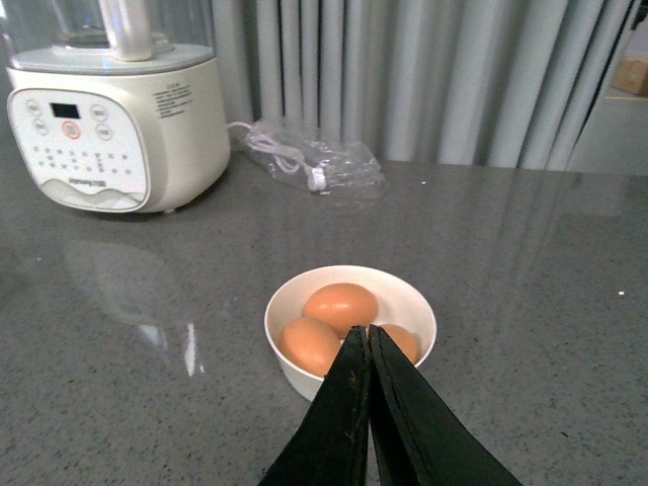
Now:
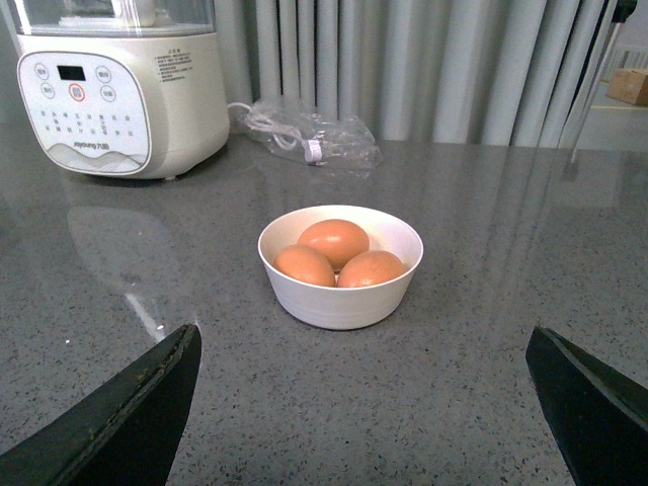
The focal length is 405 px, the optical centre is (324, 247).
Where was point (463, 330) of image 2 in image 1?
[475, 411]
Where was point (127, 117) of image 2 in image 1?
[124, 156]
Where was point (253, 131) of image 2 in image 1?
[254, 151]
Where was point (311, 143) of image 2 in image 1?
[315, 172]
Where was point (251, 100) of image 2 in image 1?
[252, 116]
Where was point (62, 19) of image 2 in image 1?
[54, 48]
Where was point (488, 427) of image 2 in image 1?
out of view
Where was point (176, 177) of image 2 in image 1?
[175, 210]
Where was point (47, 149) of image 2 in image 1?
[40, 184]
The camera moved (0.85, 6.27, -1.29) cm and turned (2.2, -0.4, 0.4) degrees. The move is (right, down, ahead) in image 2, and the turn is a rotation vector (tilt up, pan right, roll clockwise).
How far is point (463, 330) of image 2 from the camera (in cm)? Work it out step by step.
Same point in image 1: (475, 411)
Lens distortion: small
Corrected for the turn = (475, 411) rotated by (-2.2, 0.4, -0.4) degrees = (482, 429)
Shift in y = 429 − 330 = 99 px
Pixels from centre = 429 − 247 = 182 px
Depth = (focal length × move down − pixels from centre × move ahead) / shift = (405 × 6.27 − 182 × (-1.29)) / 99 = (2539.35 − (-234.78)) / 99 = 2774.13 / 99 = 28.0 cm
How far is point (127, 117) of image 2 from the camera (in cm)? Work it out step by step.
Same point in image 1: (124, 156)
Lens distortion: small
Corrected for the turn = (124, 156) rotated by (-2.2, 0.4, -0.4) degrees = (128, 174)
Shift in y = 174 − 117 = 57 px
Pixels from centre = 174 − 247 = -73 px
Depth = (focal length × move down − pixels from centre × move ahead) / shift = (405 × 6.27 − (-73) × (-1.29)) / 57 = (2539.35 − 94.17) / 57 = 2445.18 / 57 = 42.9 cm
